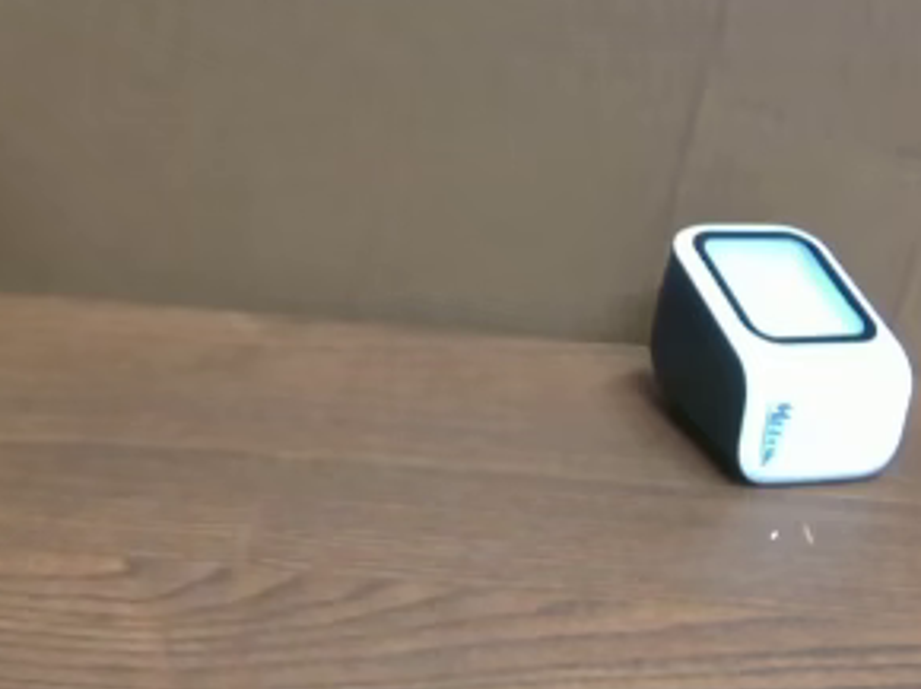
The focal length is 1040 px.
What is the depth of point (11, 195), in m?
0.62
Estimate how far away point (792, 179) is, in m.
0.57
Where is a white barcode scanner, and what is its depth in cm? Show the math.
Position in the image: (782, 366)
Edges: (652, 355), (906, 355)
Span in pixels = 906 - 652 = 254 px
Actual span ≈ 12.2 cm
Depth = focal length · actual span / span in pixels = 1040 · 12.2 / 254 = 50.0 cm
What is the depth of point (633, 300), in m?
0.62
